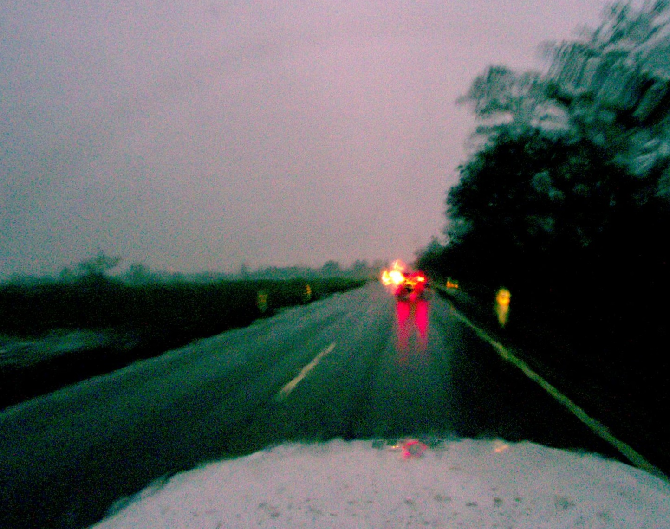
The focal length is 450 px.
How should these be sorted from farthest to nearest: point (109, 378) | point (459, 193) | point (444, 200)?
point (444, 200) > point (459, 193) > point (109, 378)

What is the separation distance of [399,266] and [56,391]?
19.8 meters

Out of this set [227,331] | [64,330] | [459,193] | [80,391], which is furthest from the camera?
[459,193]

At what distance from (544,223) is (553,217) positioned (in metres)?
0.92

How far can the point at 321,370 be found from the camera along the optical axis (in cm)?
735

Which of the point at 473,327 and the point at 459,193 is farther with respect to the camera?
the point at 459,193

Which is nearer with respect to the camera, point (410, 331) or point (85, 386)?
point (85, 386)

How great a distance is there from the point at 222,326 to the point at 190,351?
196 inches

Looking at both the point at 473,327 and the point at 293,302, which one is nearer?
the point at 473,327

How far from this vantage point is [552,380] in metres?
6.10

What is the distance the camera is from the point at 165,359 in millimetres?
9831

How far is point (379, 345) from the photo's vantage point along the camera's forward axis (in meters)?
9.22

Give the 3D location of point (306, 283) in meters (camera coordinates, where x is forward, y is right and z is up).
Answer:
(27.77, -1.55, -1.16)

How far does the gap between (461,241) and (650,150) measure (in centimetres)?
2075

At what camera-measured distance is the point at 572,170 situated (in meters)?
17.4

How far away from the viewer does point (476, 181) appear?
2972 cm

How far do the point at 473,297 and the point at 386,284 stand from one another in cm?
1288

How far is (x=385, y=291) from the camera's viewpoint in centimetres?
2545

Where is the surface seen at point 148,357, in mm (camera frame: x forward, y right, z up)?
(10537, -3966, -2011)

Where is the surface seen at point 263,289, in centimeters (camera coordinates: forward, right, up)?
(1953, -283, -107)

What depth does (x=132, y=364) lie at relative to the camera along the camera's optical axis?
930 cm

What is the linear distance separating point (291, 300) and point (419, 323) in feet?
25.5

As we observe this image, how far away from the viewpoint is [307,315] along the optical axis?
90.8 feet
